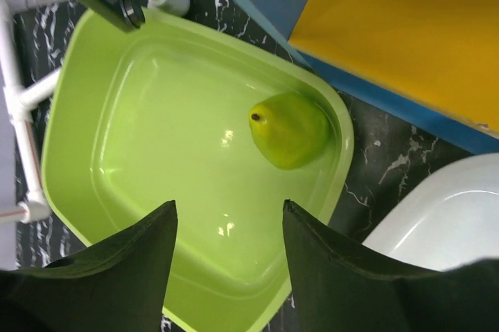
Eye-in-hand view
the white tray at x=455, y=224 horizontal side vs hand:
right
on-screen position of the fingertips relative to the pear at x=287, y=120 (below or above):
below
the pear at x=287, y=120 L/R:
right
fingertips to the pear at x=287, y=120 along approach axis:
11 cm
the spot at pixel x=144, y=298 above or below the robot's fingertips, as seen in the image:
below
